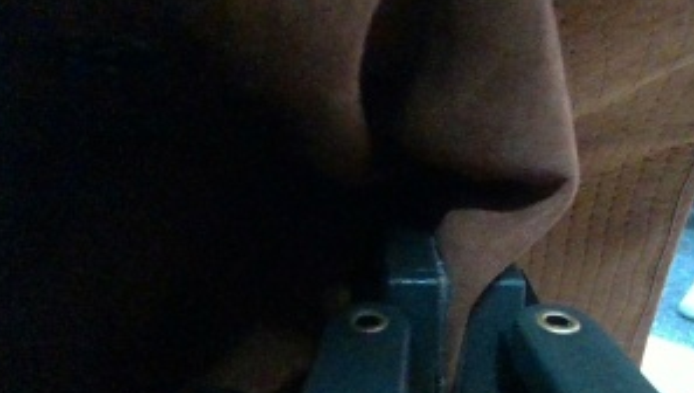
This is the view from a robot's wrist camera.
Estimate the camera's range to the spot at (510, 251).
(a) 0.180 m
(b) 0.087 m
(c) 0.370 m
b
From the camera, how far is the spot at (393, 127)?
(a) 0.047 m
(b) 0.091 m
(c) 0.025 m
(d) 0.013 m
b
what is distance of the spot at (561, 197) to the camera
(a) 0.086 m
(b) 0.154 m
(c) 0.049 m
a
What's the camera's distance to the spot at (480, 270)?
(a) 0.086 m
(b) 0.021 m
(c) 0.010 m
(d) 0.043 m
a
Please tell me the depth of the spot at (678, 323) as seen from the camera.
(a) 3.051 m
(b) 1.204 m
(c) 0.756 m
(d) 1.917 m
b
How far does the spot at (538, 129) lie from the point of view of this shot?
(a) 0.041 m
(b) 0.082 m
b
depth of the spot at (440, 300)
(a) 0.043 m
(b) 0.146 m
(c) 0.080 m
c
